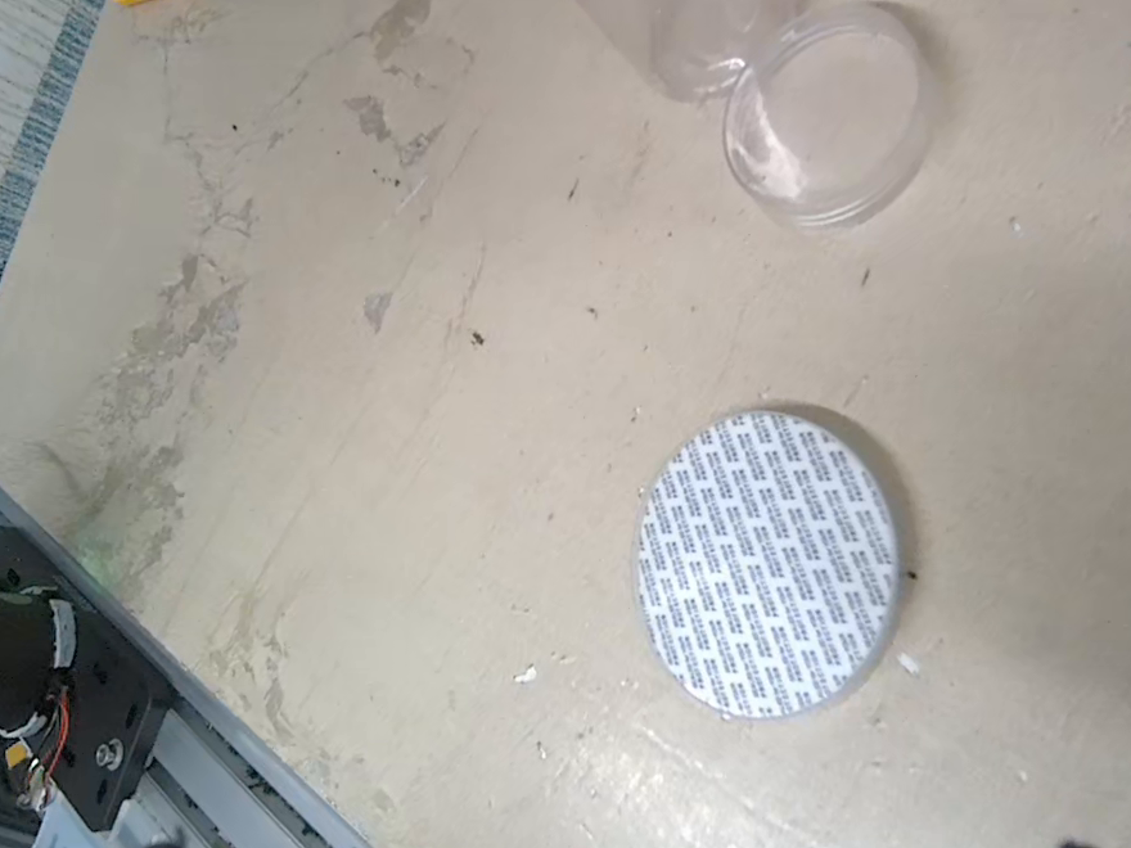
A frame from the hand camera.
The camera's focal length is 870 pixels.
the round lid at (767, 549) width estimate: 8.2 cm
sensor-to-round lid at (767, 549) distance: 25.8 cm
